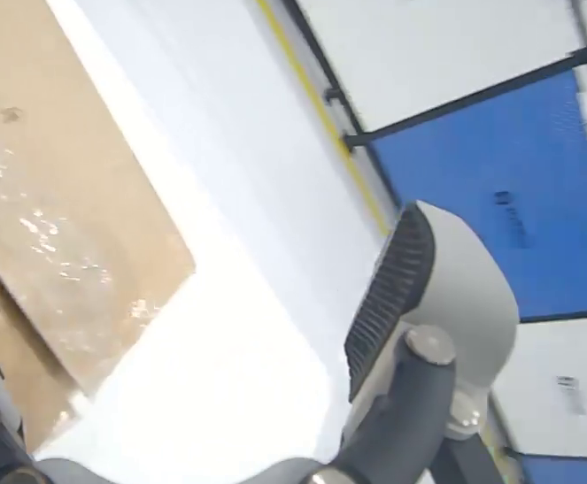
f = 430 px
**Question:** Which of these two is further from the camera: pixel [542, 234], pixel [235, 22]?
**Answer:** The farther one is pixel [542, 234].

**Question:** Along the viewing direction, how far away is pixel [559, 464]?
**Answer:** 3.53 m or so.

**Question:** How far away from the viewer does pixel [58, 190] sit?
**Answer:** 0.20 m, roughly.

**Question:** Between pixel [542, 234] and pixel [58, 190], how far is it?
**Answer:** 2.74 m or so.

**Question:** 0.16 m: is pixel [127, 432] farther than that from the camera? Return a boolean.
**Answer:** True

